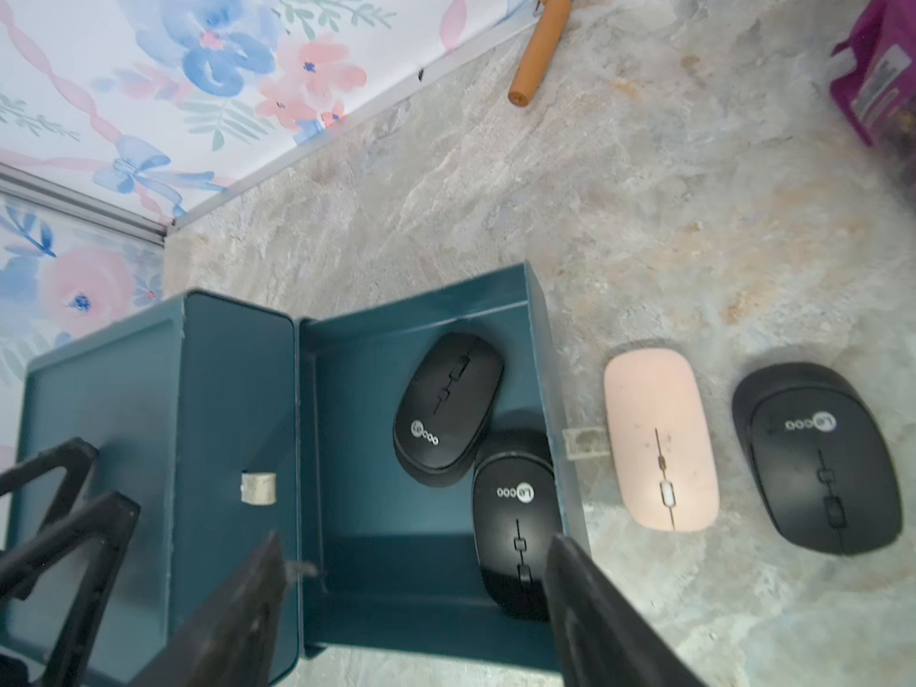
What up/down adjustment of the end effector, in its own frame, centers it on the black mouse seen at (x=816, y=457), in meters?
Down by 0.07m.
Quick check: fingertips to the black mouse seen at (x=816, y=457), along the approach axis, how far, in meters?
0.11m.
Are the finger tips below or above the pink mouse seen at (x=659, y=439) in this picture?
Below.
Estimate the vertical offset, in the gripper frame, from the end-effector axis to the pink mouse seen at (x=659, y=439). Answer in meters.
Down by 0.09m.
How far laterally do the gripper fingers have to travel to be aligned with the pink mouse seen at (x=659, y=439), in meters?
Right by 0.15m.
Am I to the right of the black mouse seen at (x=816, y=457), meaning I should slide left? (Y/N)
N.
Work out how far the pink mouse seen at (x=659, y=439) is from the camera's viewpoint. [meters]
0.26m.
